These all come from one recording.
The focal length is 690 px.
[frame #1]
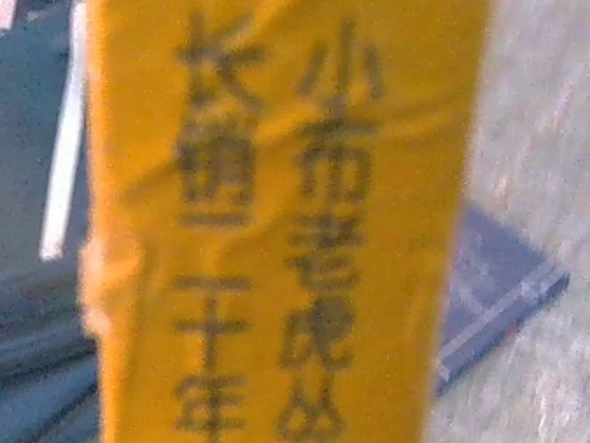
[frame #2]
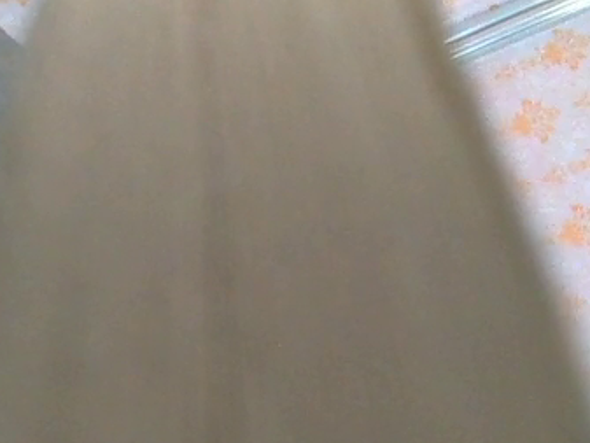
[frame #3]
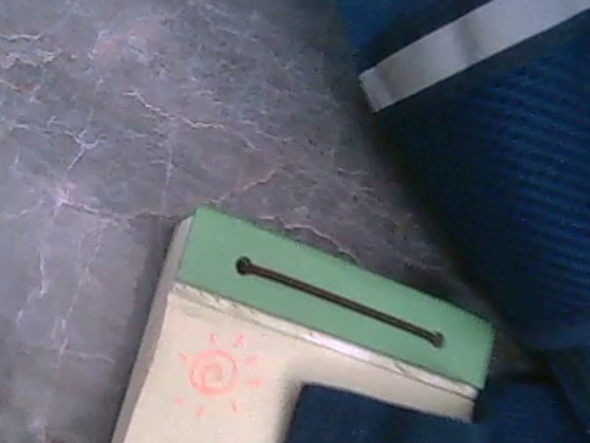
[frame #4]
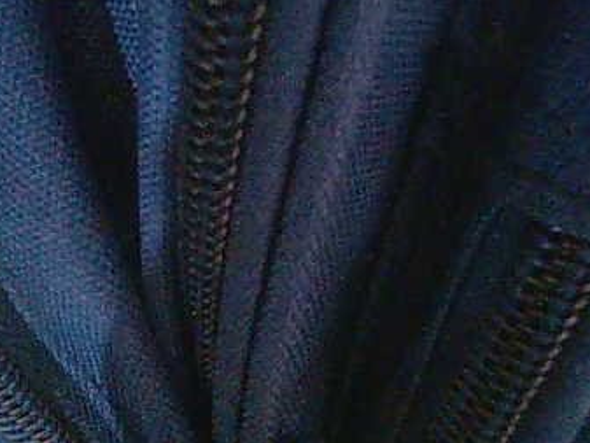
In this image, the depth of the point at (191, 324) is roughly 8.0 cm.
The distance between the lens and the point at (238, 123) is 6.8 cm.
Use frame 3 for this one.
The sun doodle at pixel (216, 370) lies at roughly 15.4 cm from the camera.
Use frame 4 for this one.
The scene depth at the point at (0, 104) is 7.7 cm.
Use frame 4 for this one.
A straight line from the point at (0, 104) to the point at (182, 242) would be 2.7 cm long.
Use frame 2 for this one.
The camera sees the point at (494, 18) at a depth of 84.3 cm.
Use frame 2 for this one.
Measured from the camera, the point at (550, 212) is 76.7 cm away.
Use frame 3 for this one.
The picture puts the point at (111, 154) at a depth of 17.1 cm.
